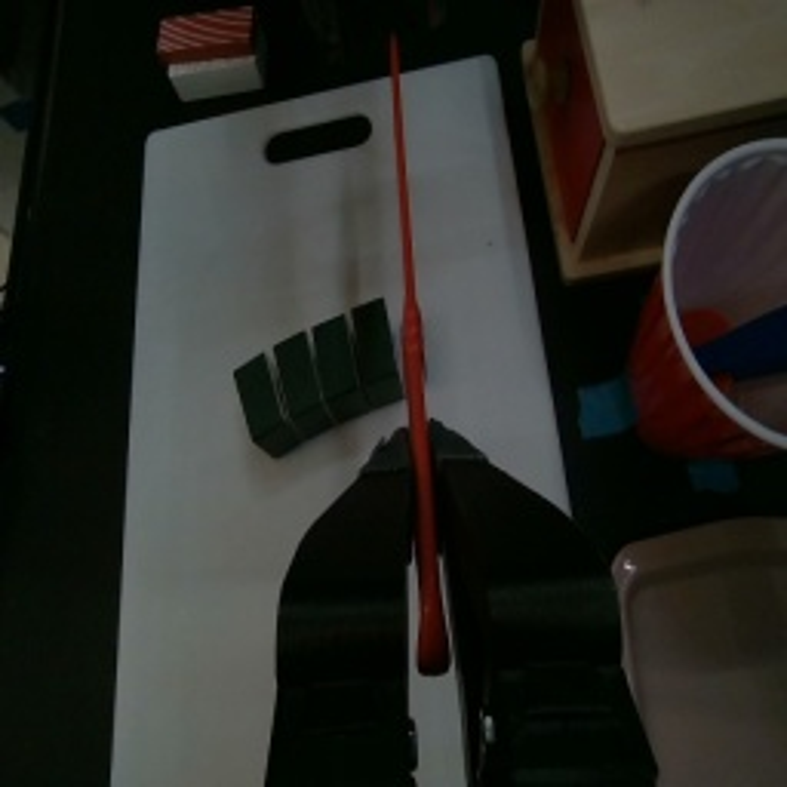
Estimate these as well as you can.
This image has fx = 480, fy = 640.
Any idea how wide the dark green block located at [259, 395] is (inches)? 0.7 inches
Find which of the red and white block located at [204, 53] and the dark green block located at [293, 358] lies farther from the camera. The red and white block
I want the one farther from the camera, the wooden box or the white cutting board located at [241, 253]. The white cutting board
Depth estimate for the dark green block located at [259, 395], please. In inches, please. 10.6 inches
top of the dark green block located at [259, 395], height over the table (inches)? 1.6 inches
